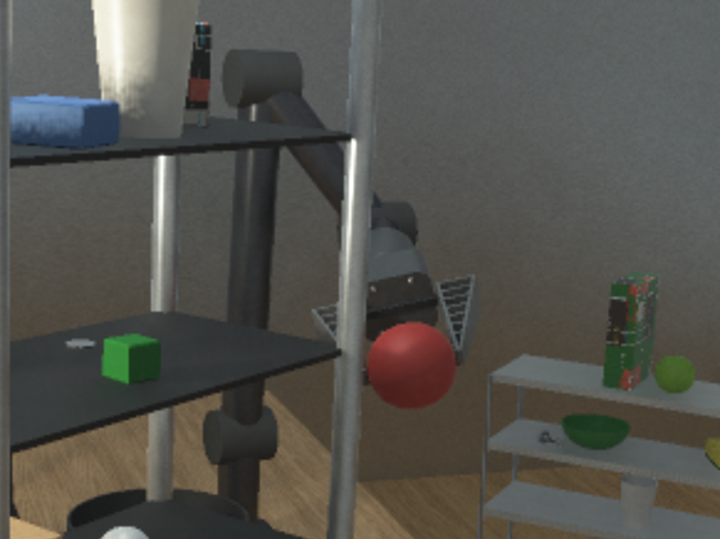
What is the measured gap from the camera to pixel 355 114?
105.8cm

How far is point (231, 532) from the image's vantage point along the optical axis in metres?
1.150

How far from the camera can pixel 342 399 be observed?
1095 mm

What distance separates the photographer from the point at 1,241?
78.0 centimetres

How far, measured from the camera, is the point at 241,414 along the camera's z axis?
1.492m

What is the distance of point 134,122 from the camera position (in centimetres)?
93.8
